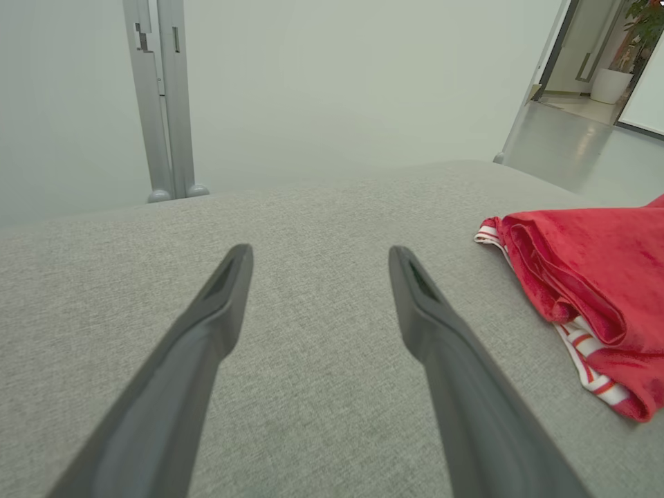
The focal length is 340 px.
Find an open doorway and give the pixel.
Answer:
(593,56)

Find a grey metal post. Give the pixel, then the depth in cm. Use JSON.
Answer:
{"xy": [162, 97], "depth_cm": 50.6}

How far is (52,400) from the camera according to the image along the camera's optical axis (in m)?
0.14

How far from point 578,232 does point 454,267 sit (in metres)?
0.10

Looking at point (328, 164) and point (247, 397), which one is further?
point (328, 164)

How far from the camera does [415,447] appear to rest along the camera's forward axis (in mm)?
161

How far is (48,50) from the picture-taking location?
15.63 inches

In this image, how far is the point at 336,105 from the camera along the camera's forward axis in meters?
0.69

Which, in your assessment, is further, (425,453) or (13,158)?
(13,158)

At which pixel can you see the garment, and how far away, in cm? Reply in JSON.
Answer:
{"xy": [628, 290], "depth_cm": 24.0}

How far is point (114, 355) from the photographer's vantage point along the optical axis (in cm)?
16.9

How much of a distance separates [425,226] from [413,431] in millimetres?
209

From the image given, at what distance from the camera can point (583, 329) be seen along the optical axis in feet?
0.79

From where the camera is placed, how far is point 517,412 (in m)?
0.06

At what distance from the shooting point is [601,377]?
0.21m

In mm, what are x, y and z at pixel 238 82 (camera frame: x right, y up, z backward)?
(-160, 287, -557)

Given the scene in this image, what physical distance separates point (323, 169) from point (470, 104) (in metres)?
0.47

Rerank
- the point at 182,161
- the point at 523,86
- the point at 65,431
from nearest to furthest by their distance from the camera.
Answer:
the point at 65,431
the point at 182,161
the point at 523,86

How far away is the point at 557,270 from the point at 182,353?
26.8cm

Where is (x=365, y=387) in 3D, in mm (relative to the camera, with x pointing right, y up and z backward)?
(17, -73, -180)
